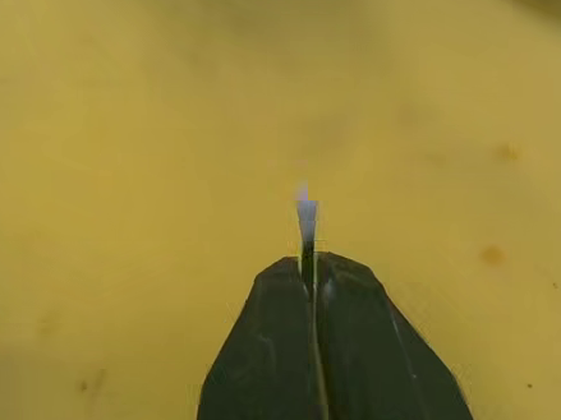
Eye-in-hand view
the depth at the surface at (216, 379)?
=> 6.9 cm
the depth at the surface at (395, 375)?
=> 6.7 cm
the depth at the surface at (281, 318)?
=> 7.5 cm
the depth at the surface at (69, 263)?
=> 11.7 cm
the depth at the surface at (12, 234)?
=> 11.9 cm
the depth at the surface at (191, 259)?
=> 11.9 cm
